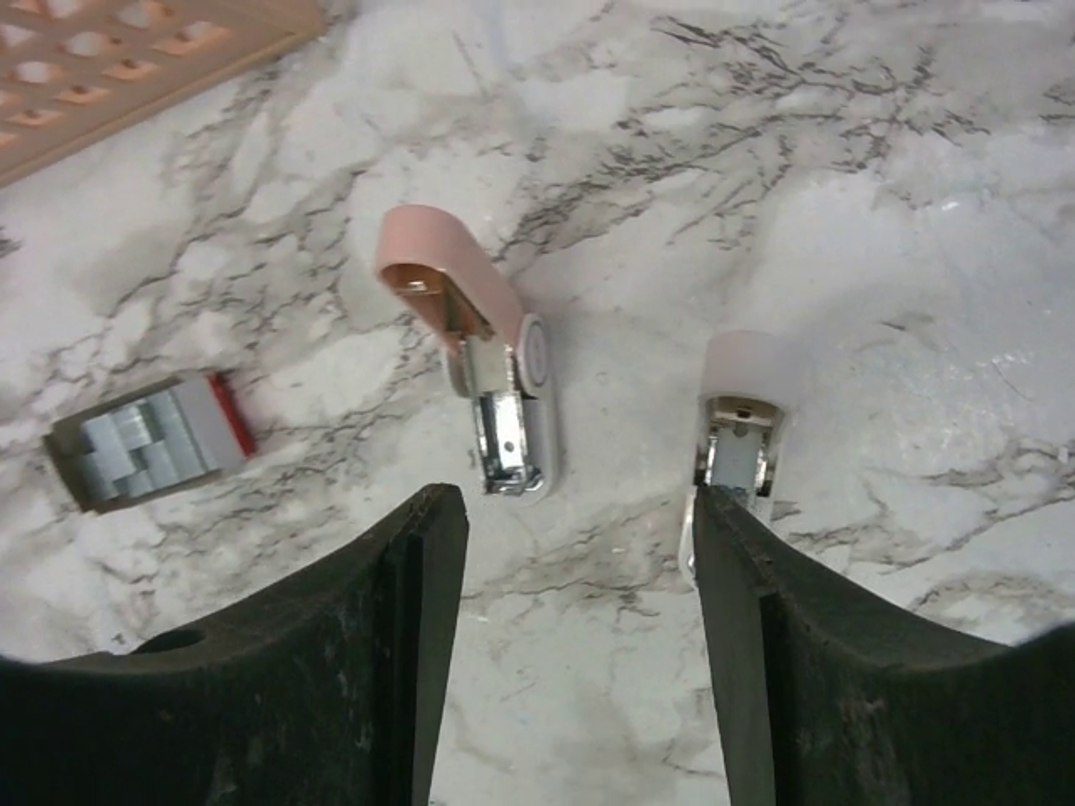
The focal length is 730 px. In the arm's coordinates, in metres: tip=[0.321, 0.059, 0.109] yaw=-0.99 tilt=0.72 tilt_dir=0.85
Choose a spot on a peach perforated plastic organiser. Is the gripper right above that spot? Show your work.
Peach perforated plastic organiser: at (20, 76)
Where the gripper would land: (654, 413)
Gap right in the image ≈ -0.177 m
Gap up in the image ≈ 0.103 m
Image right, in the arm's axes = (cos(yaw), sin(yaw)) = (cos(-0.99), sin(-0.99)) = (0.549, -0.836)
Image up, in the arm's axes = (-sin(yaw), cos(yaw)) = (0.836, 0.549)
Move = gap right · image right + gap up · image up = -0.177 · (0.549, -0.836) + 0.103 · (0.836, 0.549) = (-0.011, 0.205) m
New position = tip + move = (0.321, 0.059) + (-0.011, 0.205) = (0.310, 0.264) m
Distance to move = √((-0.011)² + 0.205²) = 0.205 m
Lined up (within 0.02 m)? 0.205 ≥ 0.02, so no
